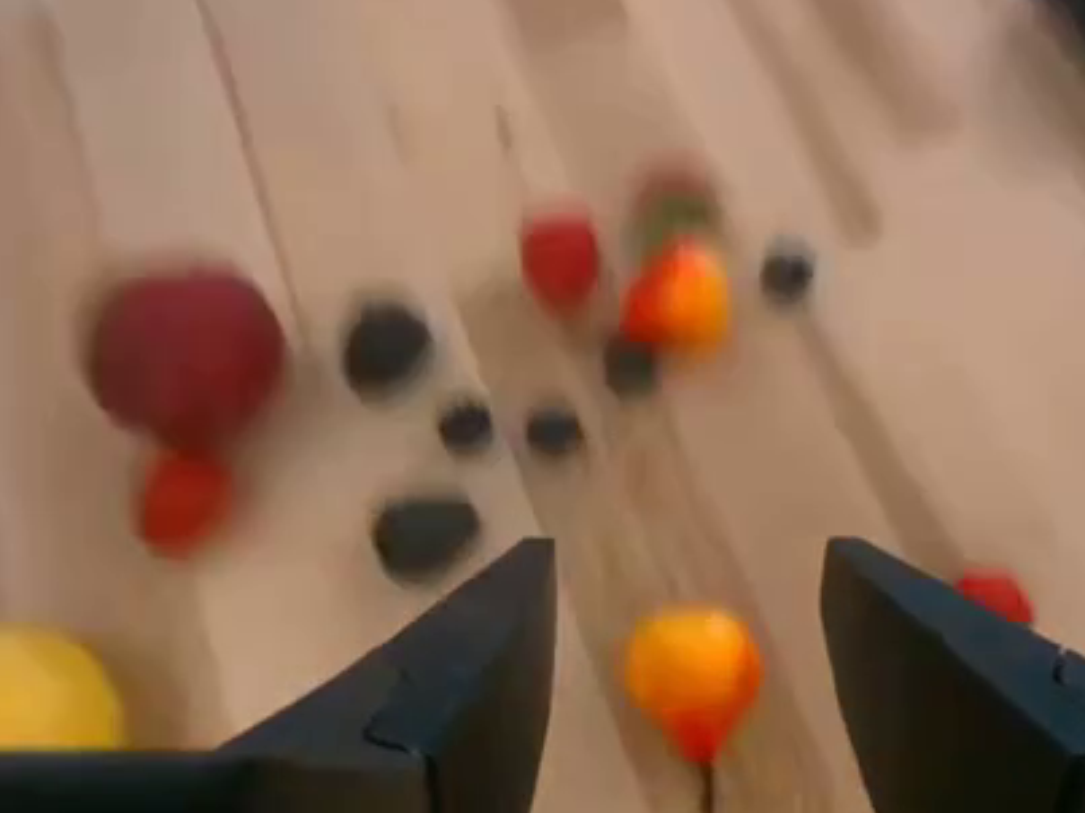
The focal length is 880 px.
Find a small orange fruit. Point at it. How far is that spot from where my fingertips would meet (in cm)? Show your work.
Where the fingertips would meet: pixel (705, 577), depth ≈ 11.0 cm
Small orange fruit: pixel (690, 666), depth ≈ 19.6 cm
Ahead = object depth − fingertip depth = 19.6 − 11.0 = 8.6 cm
Right of the fingertips ≈ 0.5 cm
Down from the fingertips ≈ 3.5 cm
Total distance = √(ahead² + right² + down²) = √(8.6² + 0.5² + 3.5²) = 9.3 cm
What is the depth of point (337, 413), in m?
0.24
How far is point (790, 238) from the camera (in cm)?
26.8
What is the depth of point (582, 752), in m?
0.21
